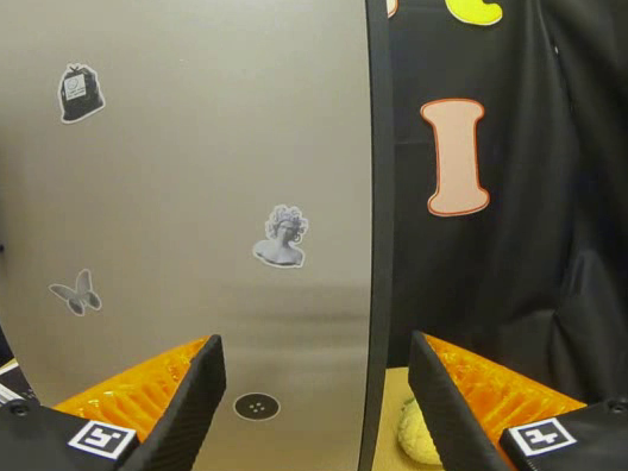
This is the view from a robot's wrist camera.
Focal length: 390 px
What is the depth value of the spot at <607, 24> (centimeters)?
43.6

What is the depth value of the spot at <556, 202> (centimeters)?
69.1

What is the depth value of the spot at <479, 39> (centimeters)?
66.4

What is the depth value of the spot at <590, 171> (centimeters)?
61.8

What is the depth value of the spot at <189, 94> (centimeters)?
22.9

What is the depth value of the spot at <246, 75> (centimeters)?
22.6

